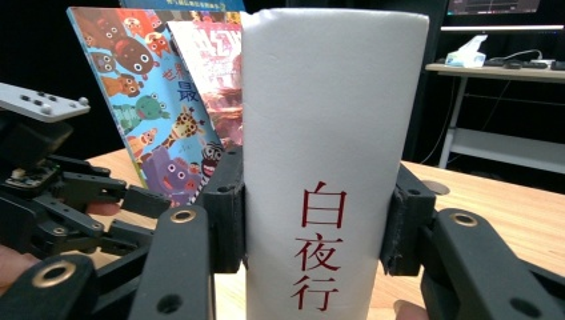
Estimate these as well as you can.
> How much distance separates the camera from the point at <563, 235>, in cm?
33.6cm.
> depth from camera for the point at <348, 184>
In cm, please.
6.9cm.
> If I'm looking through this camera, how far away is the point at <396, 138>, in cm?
6.8cm.
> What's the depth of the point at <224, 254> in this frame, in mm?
75mm.
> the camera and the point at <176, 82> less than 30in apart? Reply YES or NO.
YES.
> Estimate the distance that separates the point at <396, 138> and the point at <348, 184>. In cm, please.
1.6cm.
